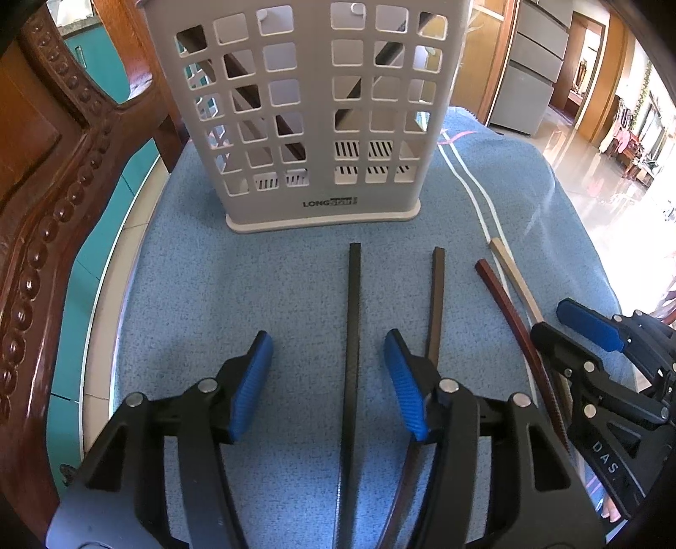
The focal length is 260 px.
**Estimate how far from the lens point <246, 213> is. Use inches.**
Its depth is about 8.3 inches.

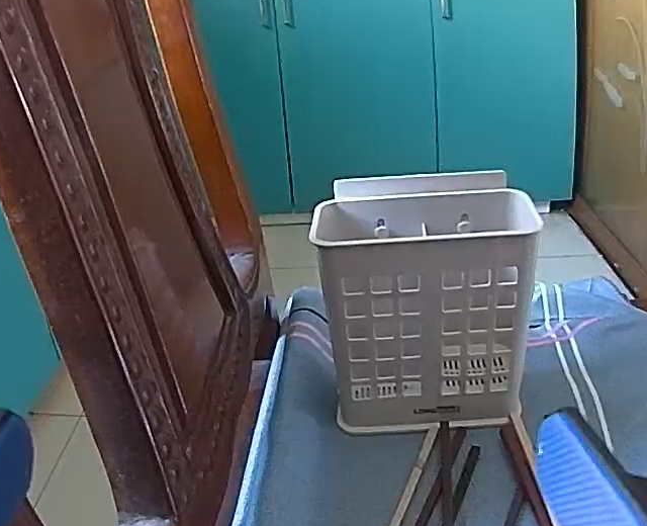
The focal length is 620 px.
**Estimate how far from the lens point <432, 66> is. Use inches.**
Its depth is about 64.3 inches.

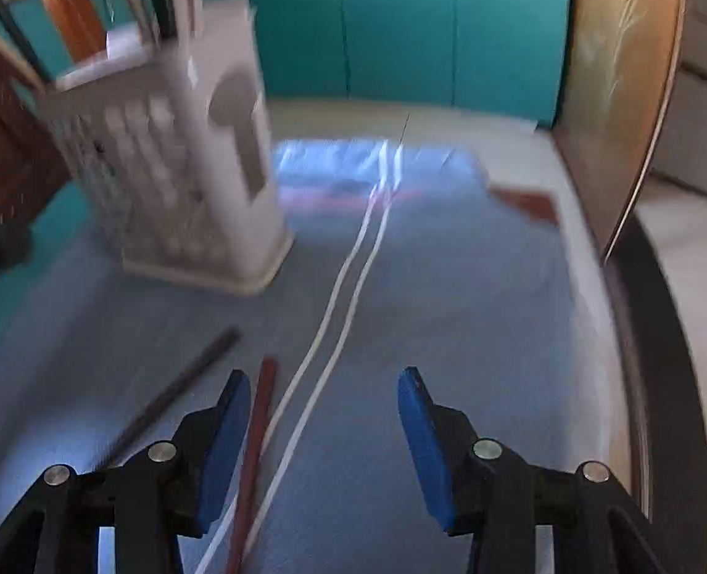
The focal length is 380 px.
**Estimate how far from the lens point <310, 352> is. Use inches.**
Its depth is about 8.4 inches.

